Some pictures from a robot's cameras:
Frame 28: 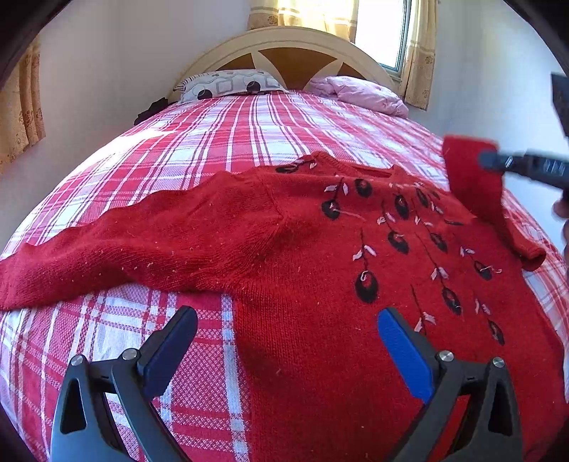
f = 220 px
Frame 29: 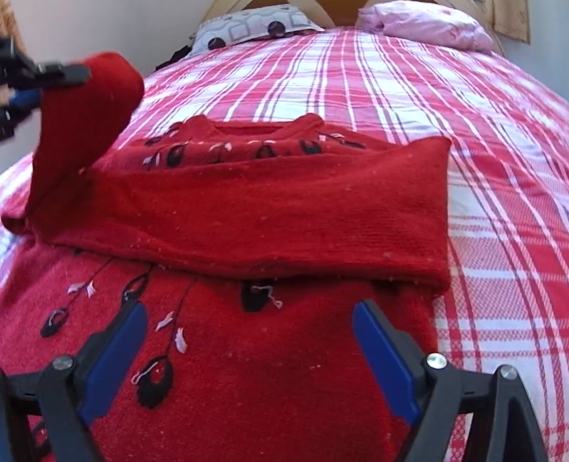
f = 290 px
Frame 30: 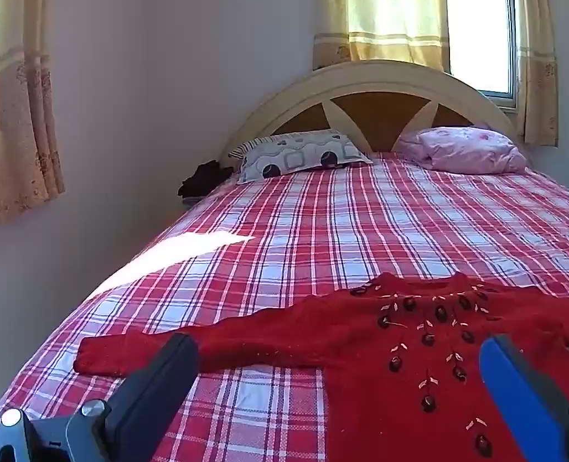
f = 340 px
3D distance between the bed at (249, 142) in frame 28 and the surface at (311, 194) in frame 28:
20.1 cm
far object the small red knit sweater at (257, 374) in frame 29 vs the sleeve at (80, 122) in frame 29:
The sleeve
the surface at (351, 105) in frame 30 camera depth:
180.2 cm
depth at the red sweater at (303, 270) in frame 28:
15.8 cm
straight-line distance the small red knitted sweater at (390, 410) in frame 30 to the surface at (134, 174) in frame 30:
190.9 cm
